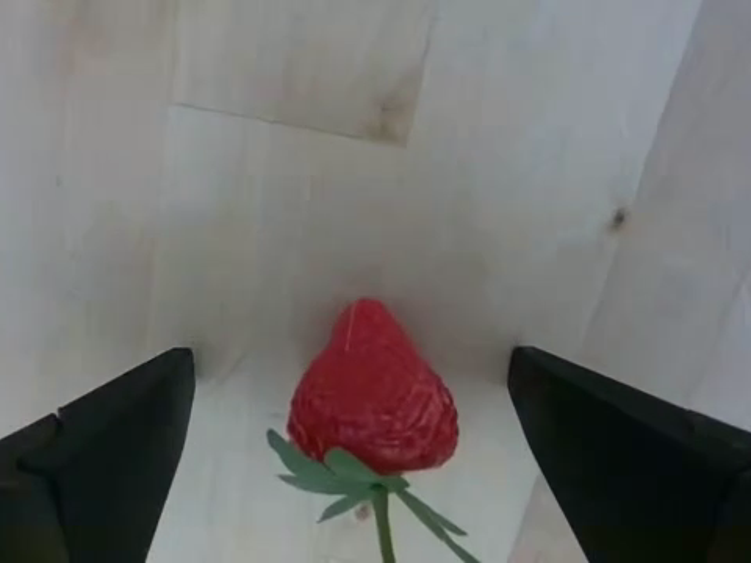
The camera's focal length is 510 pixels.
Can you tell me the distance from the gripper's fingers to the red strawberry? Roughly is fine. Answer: Approx. 0.03 m.
